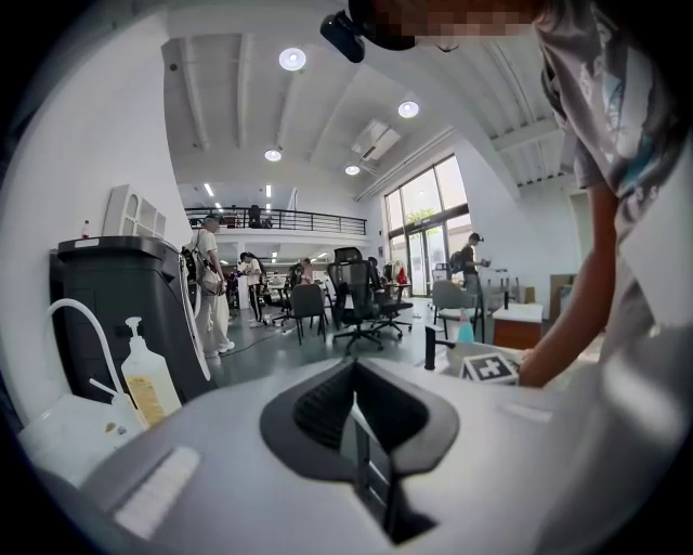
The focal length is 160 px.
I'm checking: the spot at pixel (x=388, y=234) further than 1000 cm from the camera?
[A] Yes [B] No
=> B
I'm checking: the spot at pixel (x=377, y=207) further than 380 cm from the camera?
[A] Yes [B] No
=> A
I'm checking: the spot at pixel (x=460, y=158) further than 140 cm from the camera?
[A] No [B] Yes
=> B
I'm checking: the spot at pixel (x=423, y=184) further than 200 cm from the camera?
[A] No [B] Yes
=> B
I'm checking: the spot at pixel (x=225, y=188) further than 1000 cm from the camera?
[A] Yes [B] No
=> B
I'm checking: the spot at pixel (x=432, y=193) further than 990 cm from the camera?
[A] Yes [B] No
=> B
